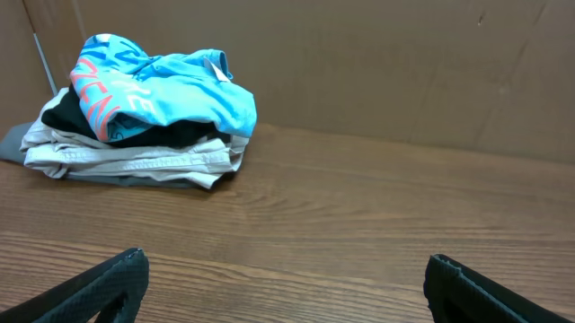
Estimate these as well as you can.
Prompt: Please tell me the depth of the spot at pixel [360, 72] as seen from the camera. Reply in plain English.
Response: The camera sees the spot at pixel [360, 72] at a depth of 558 millimeters.

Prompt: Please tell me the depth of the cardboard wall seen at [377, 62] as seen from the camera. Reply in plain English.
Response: The camera sees the cardboard wall seen at [377, 62] at a depth of 547 millimeters.

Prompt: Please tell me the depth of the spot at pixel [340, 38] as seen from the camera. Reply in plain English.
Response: The camera sees the spot at pixel [340, 38] at a depth of 527 millimeters.

